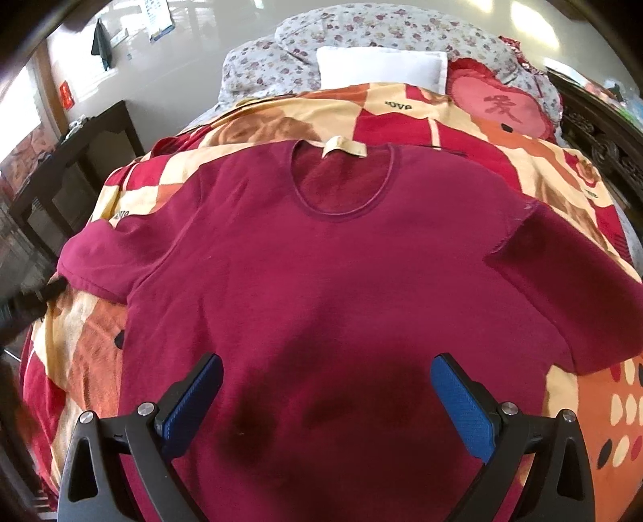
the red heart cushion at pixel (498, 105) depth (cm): 46
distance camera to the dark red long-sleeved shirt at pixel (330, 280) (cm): 18
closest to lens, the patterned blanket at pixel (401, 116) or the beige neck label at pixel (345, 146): beige neck label
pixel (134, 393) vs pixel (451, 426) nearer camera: pixel (451, 426)
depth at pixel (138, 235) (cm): 22
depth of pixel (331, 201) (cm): 21
